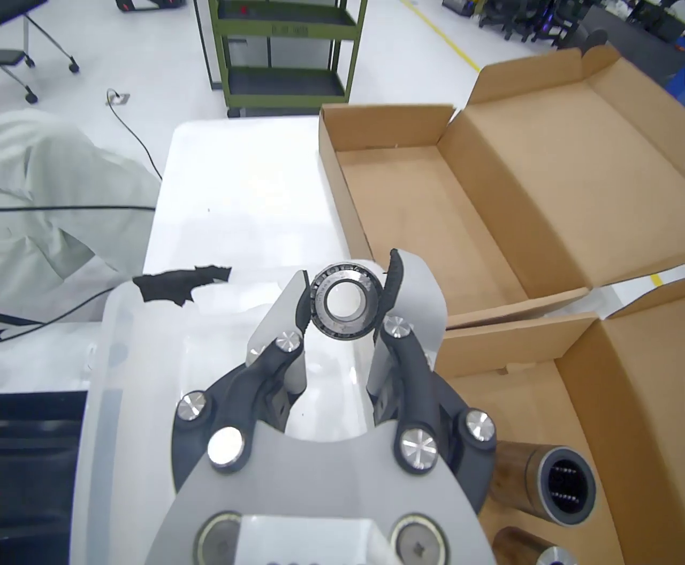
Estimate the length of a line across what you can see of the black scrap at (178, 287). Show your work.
Actual span: about 6.1 cm
Edges: (141, 293), (227, 280)
Apparent span = sqrt((227 - 141)^2 + (293 - 280)^2) = 87 px
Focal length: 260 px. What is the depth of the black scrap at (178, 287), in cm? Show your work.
Depth = focal length * actual span / apparent span = 260 * 6.1 / 87 = 18.2 cm
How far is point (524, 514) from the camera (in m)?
0.189
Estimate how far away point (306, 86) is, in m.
1.303
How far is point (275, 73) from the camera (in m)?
1.339
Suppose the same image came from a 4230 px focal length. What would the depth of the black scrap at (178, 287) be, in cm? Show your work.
Depth = focal length * actual span / apparent span = 4230 * 6.1 / 87 = 296.6 cm
